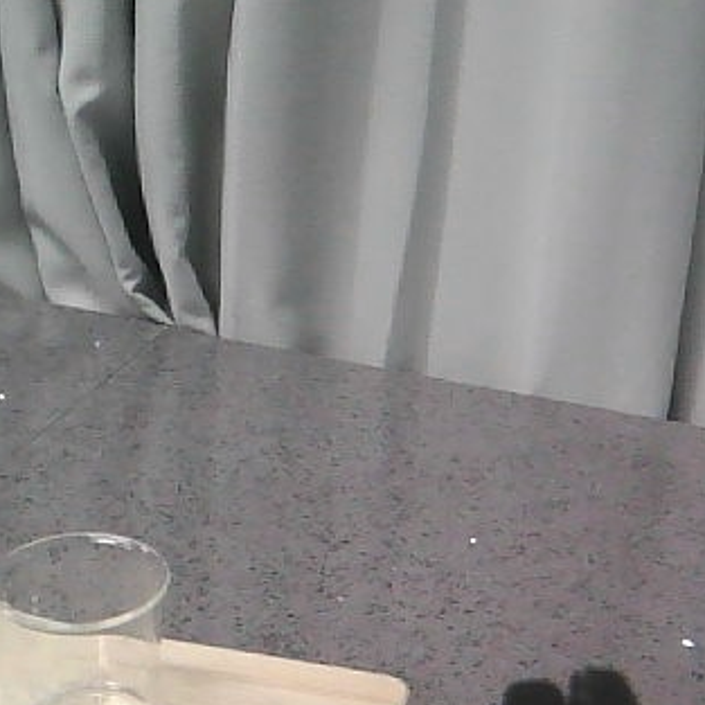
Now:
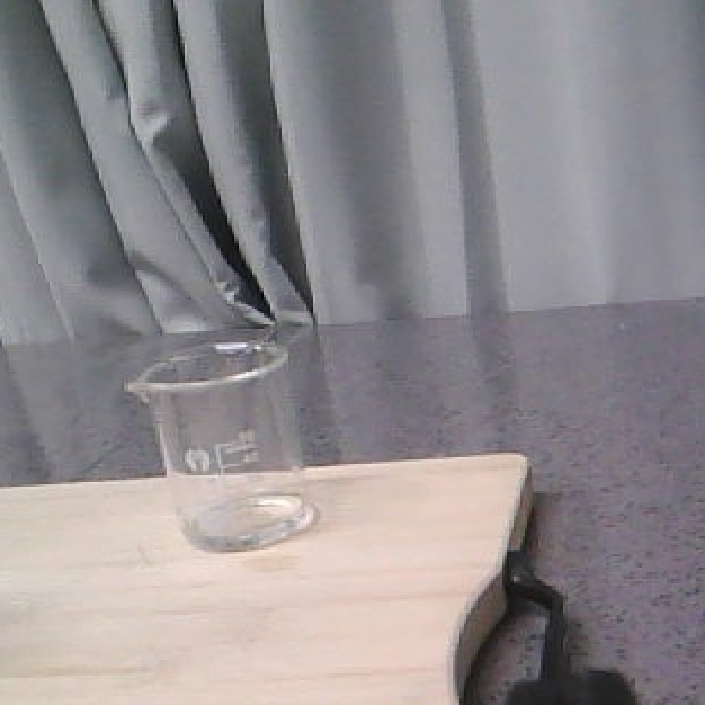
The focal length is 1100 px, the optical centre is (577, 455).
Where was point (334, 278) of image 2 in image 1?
[248, 294]
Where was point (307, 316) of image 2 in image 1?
[210, 325]
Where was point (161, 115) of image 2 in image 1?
[93, 85]
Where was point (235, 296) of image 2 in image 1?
[135, 286]
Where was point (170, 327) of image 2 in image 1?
[55, 296]
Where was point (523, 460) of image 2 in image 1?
[403, 688]
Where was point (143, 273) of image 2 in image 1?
[37, 231]
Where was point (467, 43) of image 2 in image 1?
[448, 87]
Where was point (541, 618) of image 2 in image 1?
out of view
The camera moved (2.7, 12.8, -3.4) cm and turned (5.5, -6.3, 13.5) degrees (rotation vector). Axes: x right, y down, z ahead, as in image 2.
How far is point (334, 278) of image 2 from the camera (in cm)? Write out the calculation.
Same point in image 1: (248, 294)
Lens distortion: small
With the camera's turn undone = (248, 294) rotated by (-5.5, 6.3, -13.5) degrees = (362, 467)
Parallax in y = 467 - 278 = 189 px
Pixels from centre = 467 - 455 = 12 px
Depth = (focal length * move down - pixels from centre * move ahead) / parallax = (1100 * 12.8 - 12 * (-3.4)) / 189 = (14080 - (-40.8)) / 189 = 14120.8 / 189 = 74.7 cm
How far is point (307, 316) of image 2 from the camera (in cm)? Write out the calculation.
Same point in image 1: (210, 325)
Lens distortion: small
With the camera's turn undone = (210, 325) rotated by (-5.5, 6.3, -13.5) degrees = (333, 505)
Parallax in y = 505 - 316 = 189 px
Pixels from centre = 505 - 455 = 50 px
Depth = (focal length * move down - pixels from centre * move ahead) / parallax = (1100 * 12.8 - 50 * (-3.4)) / 189 = (14080 - (-170)) / 189 = 14250 / 189 = 75.4 cm
